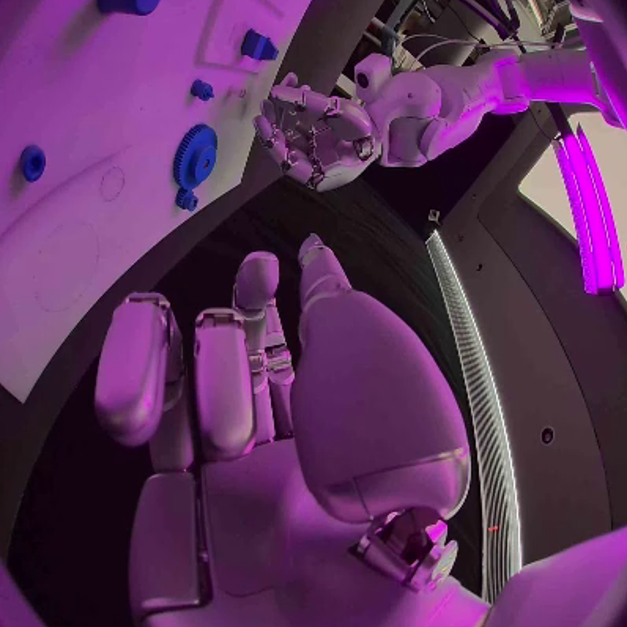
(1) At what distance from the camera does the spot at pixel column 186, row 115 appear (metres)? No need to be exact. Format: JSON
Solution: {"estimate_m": 0.14}
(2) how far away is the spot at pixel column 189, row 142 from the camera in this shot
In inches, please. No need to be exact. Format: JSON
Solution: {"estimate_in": 6}
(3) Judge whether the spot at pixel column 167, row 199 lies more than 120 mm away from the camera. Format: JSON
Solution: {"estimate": true}
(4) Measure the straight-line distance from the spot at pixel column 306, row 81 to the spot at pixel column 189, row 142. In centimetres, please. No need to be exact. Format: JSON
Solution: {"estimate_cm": 44}
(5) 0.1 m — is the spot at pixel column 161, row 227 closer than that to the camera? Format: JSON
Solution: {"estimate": false}
